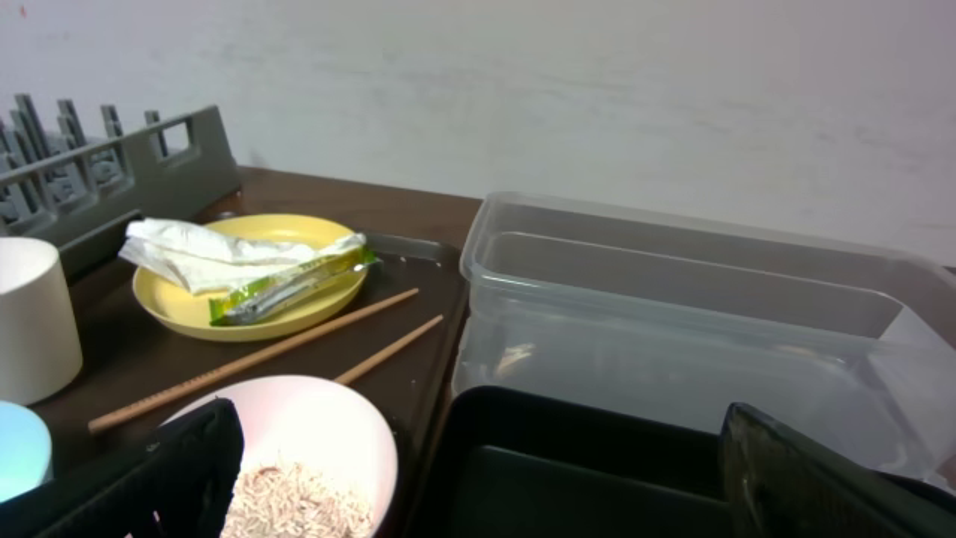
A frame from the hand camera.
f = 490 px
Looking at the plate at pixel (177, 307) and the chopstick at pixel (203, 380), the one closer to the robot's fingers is the chopstick.
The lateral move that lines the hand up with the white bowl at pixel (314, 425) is 86 millimeters to the left.
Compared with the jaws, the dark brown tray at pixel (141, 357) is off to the left.
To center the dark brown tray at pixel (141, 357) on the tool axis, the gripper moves 228 millimeters to the left and 121 millimeters down.
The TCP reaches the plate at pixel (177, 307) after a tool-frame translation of 233 millimeters to the left, 113 millimeters down and 255 millimeters forward.
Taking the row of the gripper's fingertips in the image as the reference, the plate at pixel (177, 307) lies above it.
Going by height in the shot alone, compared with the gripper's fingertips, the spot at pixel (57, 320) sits higher.
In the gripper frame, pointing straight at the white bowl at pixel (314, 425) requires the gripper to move down.
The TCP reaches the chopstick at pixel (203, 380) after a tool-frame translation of 176 millimeters to the left, 125 millimeters down and 180 millimeters forward.
